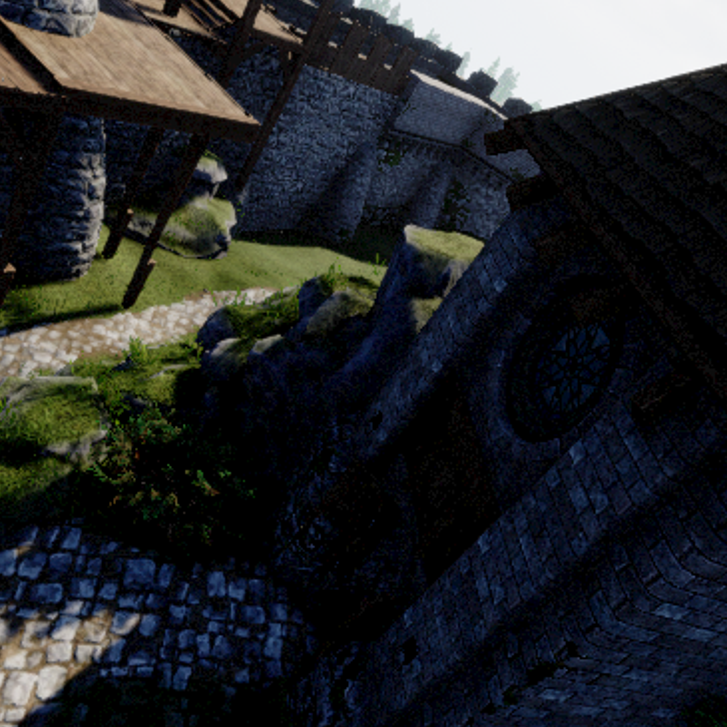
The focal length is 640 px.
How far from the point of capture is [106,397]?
11.5 m

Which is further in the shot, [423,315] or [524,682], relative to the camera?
[423,315]

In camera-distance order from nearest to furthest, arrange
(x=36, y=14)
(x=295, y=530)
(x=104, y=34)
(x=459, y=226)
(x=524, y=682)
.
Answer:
(x=524, y=682) → (x=295, y=530) → (x=36, y=14) → (x=104, y=34) → (x=459, y=226)

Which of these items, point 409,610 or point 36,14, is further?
point 36,14

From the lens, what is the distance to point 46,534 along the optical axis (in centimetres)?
961

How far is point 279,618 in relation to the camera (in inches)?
392

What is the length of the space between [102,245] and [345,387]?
11.9m

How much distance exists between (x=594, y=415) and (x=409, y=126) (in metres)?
29.6

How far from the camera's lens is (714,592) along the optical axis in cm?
483

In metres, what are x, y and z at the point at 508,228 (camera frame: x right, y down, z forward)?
(2.00, -1.81, 8.53)

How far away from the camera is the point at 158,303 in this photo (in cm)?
1943

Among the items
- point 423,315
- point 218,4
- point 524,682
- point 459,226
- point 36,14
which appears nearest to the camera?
point 524,682

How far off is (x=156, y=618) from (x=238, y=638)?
3.87ft

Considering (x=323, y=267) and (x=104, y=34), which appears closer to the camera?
(x=104, y=34)

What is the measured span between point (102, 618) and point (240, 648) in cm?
190

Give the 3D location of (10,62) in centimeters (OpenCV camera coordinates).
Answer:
(-622, -535, 1242)

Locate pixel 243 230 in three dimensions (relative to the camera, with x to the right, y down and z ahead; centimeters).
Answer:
(-536, -611, 3065)

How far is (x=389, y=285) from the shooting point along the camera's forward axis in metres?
11.7

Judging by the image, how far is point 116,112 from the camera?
13.5 m

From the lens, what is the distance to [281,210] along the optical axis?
31562 millimetres

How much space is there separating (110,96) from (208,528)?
8.72m

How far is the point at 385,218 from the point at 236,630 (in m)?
32.7

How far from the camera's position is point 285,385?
38.0 ft
